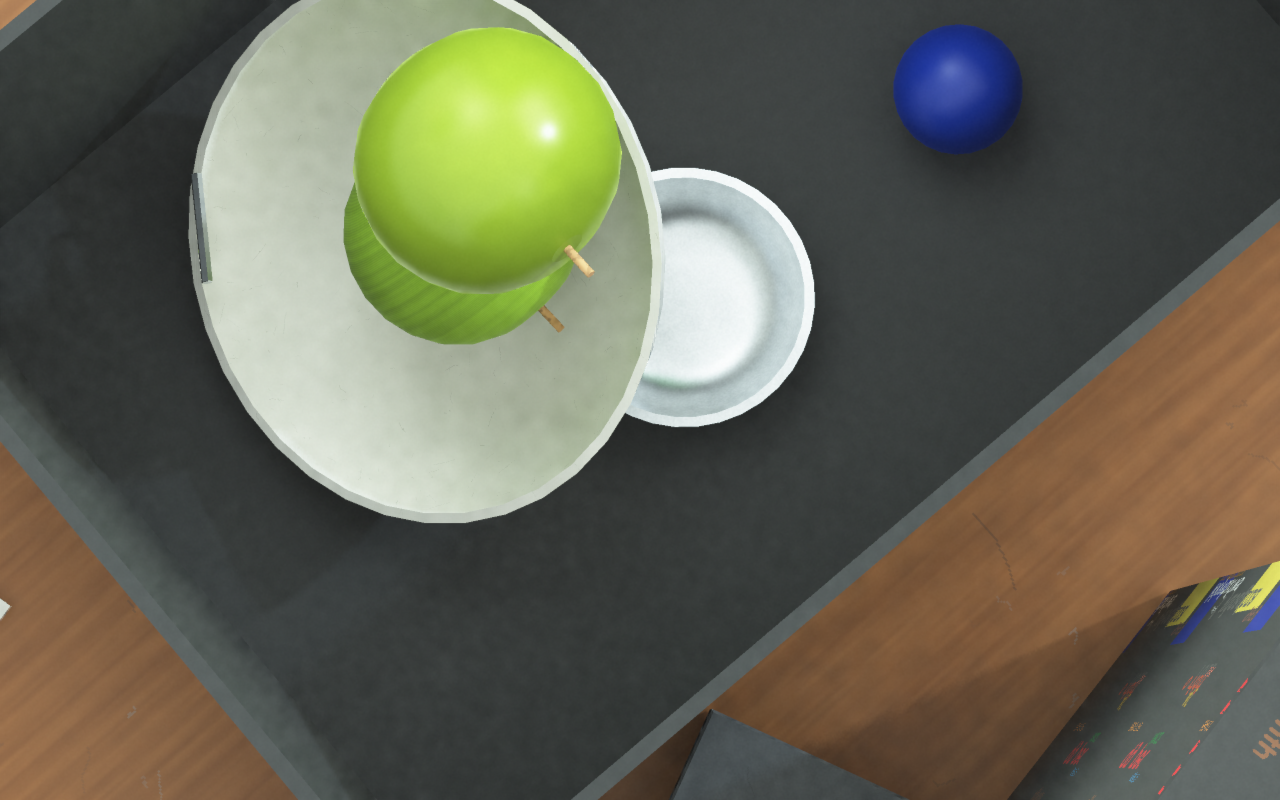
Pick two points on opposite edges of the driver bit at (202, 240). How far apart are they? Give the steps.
Physical size ≈ 3.5 cm
Endpoints: (196, 173), (207, 283)
Size in pixels = √((207 - 196)² + (283 - 173)²) = 111 px
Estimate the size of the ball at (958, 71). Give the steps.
Physical size ≈ 3.9 cm
Endpoints: (958, 24), (958, 153)
Size in pixels = 153 - 24 = 129 px
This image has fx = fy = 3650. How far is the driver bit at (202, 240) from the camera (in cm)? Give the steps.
Depth = focal length · physical size / size in pixels = 3650 · 3.5 / 111 = 115.1 cm
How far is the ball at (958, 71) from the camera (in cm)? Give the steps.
Depth = focal length · physical size / size in pixels = 3650 · 3.9 / 129 = 110.3 cm
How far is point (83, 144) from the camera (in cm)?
112.8
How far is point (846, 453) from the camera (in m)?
1.135
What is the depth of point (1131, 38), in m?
1.147
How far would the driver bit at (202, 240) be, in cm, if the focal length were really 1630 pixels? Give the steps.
Depth = focal length · physical size / size in pixels = 1630 · 3.5 / 111 = 51.4 cm
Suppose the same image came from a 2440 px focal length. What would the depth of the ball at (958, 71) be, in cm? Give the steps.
Depth = focal length · physical size / size in pixels = 2440 · 3.9 / 129 = 73.8 cm
